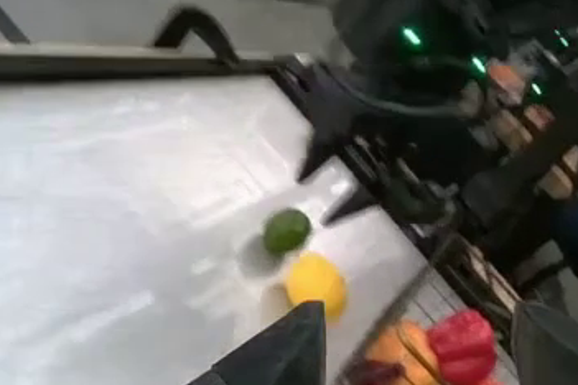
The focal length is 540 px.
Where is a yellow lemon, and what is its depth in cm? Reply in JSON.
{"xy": [316, 282], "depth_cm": 50.0}
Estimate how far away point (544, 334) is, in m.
0.089
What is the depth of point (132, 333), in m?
0.383
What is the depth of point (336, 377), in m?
0.499
